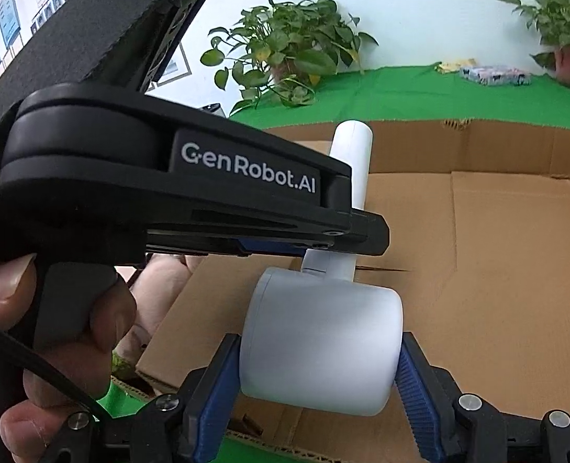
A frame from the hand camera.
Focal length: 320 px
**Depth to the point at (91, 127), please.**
4.5 cm

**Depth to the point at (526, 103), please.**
52.9 cm

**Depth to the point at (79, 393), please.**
7.1 cm

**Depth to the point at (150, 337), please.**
19.8 cm

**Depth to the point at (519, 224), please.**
26.2 cm

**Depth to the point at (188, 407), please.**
7.2 cm

